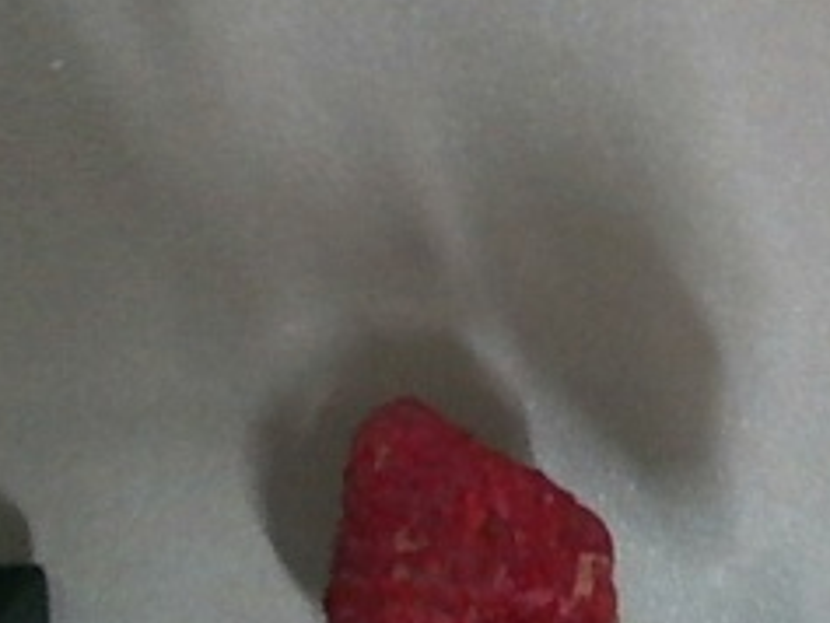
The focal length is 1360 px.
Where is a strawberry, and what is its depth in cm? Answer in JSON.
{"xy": [471, 582], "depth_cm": 13.3}
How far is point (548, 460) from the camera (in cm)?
16.0
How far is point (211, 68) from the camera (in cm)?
14.0
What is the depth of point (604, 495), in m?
0.164
